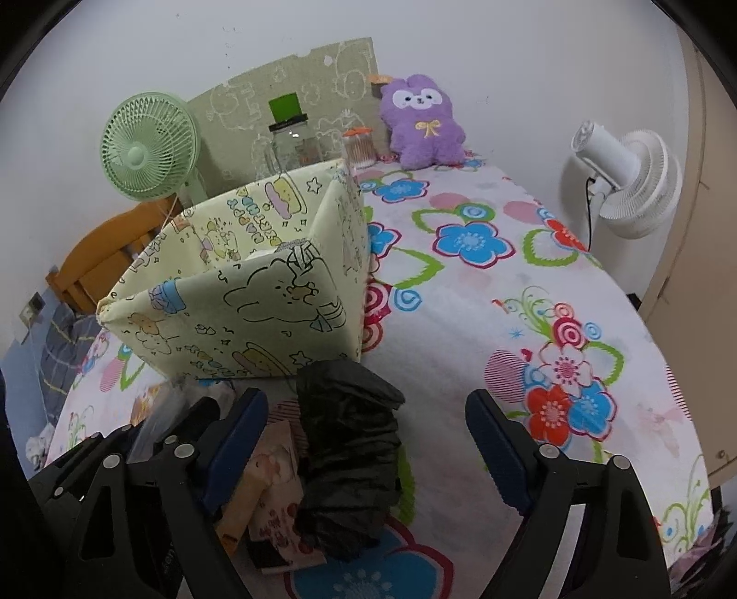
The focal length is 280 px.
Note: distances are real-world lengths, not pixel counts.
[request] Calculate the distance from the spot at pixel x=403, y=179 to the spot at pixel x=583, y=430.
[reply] About 0.414 meters.
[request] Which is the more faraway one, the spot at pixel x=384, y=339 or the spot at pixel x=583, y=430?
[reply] The spot at pixel x=384, y=339.
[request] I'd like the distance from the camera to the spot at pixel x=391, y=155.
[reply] Roughly 0.534 meters from the viewpoint.
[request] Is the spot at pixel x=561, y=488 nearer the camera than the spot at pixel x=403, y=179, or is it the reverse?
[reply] That's the spot at pixel x=561, y=488.
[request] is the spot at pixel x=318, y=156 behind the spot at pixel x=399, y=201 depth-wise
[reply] yes
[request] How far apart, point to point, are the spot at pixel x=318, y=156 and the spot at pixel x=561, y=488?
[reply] They're about 0.533 meters apart.
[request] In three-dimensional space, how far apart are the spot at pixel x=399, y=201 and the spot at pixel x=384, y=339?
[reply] My estimate is 0.232 meters.
